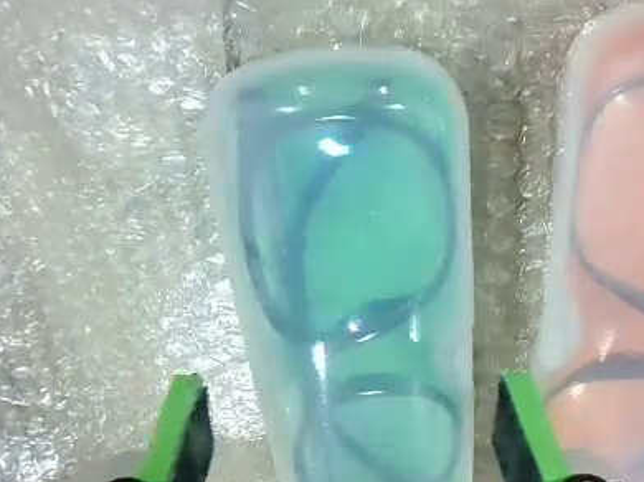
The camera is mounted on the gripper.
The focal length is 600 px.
The range from the camera to the spot at pixel (360, 344) is 152 mm.
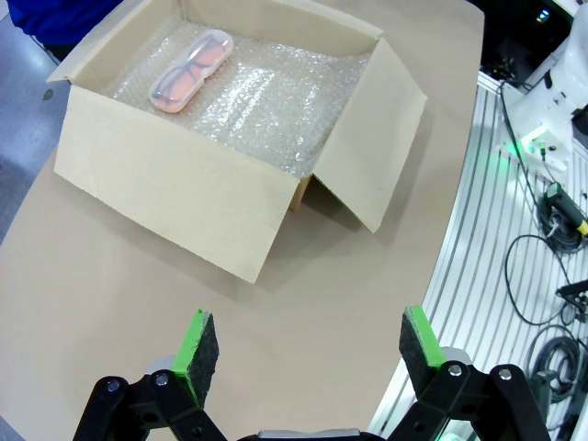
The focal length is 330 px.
The range from the camera to the spot at pixel (362, 273) is 413 mm.
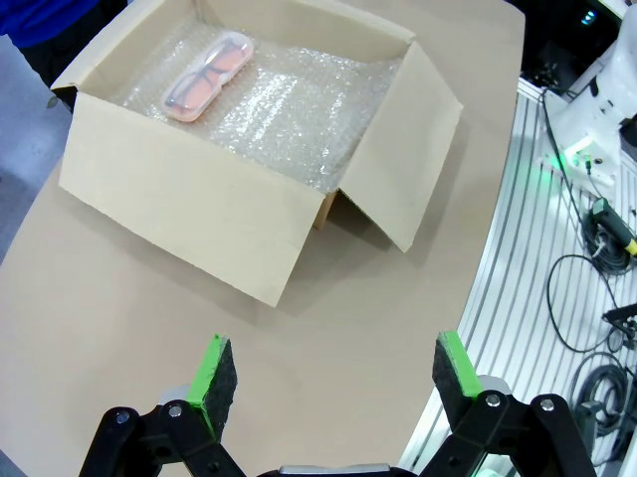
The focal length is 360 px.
The range from the camera to the spot at pixel (30, 307) is 363 mm.
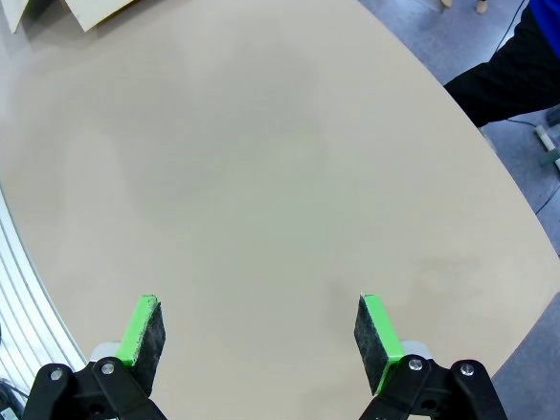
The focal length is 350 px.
The range from the camera to the spot at pixel (179, 183) is 393 mm.
